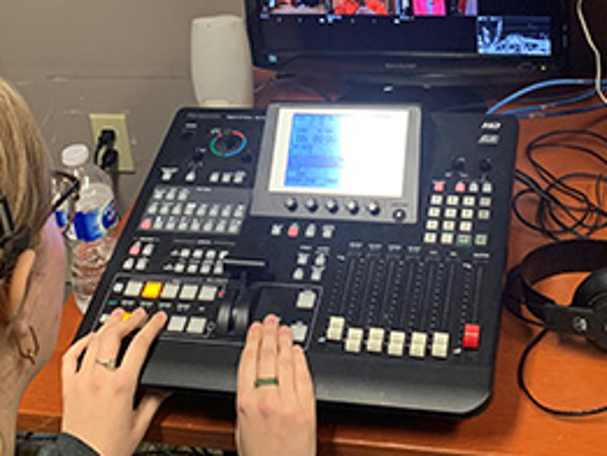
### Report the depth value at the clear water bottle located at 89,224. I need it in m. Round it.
About 1.8 m.

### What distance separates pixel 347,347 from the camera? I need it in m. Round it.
It's 1.4 m away.

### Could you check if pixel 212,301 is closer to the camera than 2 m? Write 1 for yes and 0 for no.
1

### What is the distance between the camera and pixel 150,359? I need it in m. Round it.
Around 1.4 m.

